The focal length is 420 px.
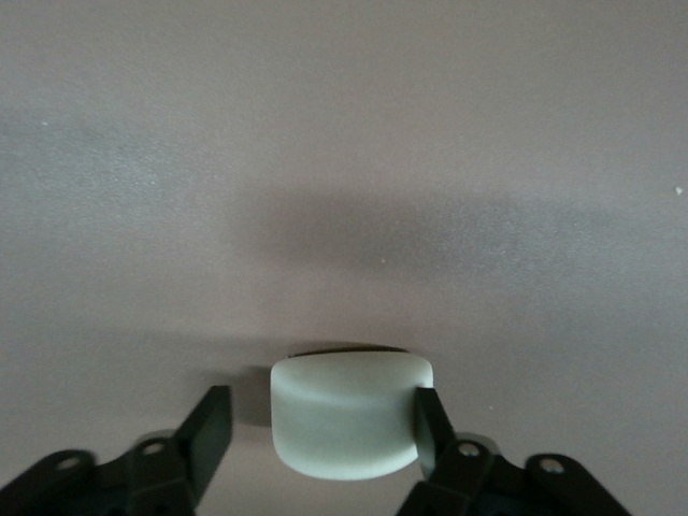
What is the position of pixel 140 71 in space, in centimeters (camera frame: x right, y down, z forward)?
(-7.5, -7.0, 15.0)

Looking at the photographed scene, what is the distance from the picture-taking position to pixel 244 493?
0.176 metres

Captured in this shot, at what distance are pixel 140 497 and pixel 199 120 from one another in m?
0.123

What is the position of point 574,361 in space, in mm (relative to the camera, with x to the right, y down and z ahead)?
(102, 44, 185)

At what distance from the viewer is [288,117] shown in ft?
0.519

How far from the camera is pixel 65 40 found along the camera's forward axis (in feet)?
0.480

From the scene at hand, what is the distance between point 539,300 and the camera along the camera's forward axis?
0.179m

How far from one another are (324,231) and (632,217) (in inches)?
5.27

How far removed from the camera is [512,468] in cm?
11.2

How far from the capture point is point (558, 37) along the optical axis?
166 millimetres

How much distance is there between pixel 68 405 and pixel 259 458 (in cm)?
7.9

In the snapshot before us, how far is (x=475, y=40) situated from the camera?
16.2cm

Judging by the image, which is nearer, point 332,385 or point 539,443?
point 332,385

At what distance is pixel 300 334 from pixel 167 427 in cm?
6.6

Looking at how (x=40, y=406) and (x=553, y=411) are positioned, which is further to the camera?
(x=553, y=411)

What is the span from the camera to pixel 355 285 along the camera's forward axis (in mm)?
169

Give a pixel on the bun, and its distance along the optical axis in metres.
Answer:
[346, 415], 0.142 metres

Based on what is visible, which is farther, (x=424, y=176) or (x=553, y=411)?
(x=553, y=411)
